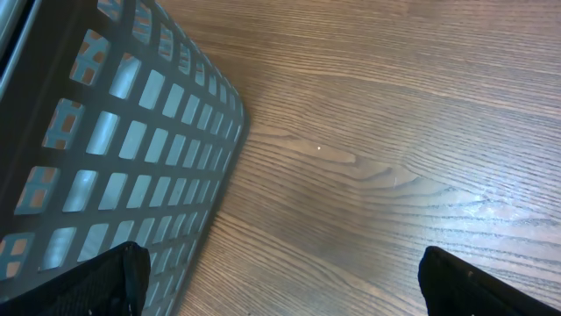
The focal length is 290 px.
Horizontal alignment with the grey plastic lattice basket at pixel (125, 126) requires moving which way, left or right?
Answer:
Left, I think.
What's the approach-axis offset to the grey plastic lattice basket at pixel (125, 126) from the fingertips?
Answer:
0.099 metres forward.
